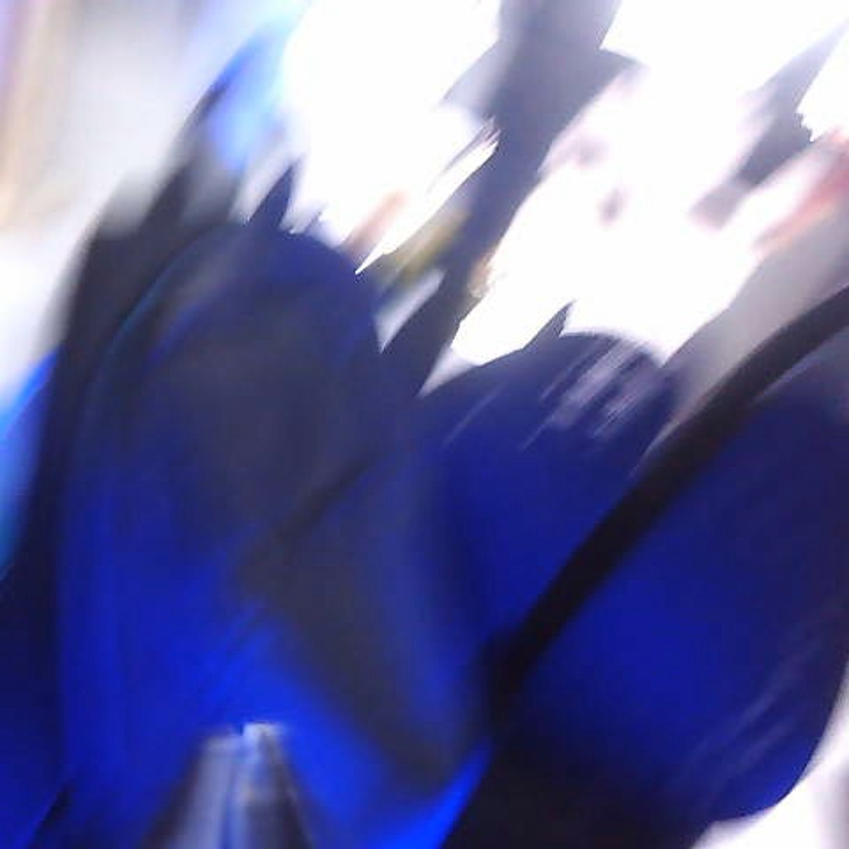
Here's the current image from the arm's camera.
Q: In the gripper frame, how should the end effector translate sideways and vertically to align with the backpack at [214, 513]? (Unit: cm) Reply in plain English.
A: You'd move 5.0 centimetres left and 15.7 centimetres down.
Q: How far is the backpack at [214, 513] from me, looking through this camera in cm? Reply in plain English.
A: Its depth is about 40.7 centimetres.
